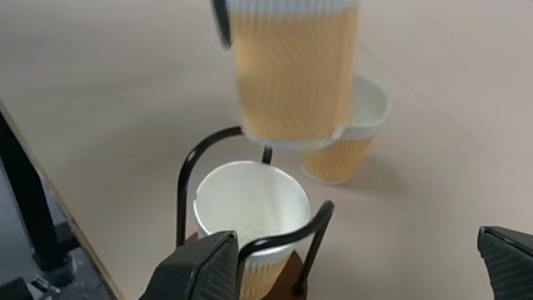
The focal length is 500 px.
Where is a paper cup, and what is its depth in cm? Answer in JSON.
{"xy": [293, 8], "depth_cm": 21.4}
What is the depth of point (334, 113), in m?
0.257
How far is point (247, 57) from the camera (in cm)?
23.5
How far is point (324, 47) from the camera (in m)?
0.229
